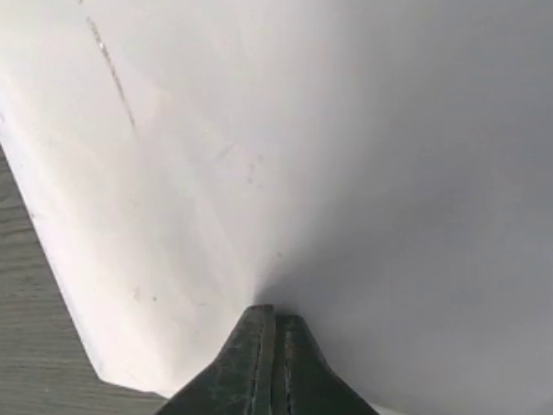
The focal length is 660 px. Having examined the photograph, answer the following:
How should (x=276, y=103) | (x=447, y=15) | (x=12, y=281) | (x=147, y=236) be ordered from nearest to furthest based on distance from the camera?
(x=447, y=15), (x=276, y=103), (x=147, y=236), (x=12, y=281)

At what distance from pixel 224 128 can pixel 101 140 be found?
3.5cm

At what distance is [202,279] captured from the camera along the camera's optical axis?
0.156 meters

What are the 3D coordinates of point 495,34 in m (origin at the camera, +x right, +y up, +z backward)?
(0.034, 0.027, -0.103)

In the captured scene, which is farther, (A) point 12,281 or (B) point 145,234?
(A) point 12,281

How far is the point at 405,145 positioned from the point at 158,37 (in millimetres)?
54

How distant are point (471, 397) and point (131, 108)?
0.309 ft

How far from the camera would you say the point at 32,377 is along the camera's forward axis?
8.55 inches

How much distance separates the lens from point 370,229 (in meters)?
0.127

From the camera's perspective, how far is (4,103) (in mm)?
163

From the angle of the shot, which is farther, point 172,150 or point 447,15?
point 172,150

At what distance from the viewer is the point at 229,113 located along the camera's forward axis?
132mm

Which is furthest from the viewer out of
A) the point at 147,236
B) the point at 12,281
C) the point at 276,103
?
the point at 12,281

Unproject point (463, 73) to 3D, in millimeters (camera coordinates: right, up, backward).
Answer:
(30, 22, -107)

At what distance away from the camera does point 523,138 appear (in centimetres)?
10.7

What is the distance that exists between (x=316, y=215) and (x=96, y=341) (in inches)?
3.59

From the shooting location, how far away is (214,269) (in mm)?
153

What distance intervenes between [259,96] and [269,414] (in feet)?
0.208

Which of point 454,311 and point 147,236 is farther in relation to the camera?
point 147,236

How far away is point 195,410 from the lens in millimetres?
86

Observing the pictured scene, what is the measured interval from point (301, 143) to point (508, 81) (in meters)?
0.040

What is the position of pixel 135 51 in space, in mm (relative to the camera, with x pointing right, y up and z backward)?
(-29, 32, -136)

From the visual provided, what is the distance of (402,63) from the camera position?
111mm
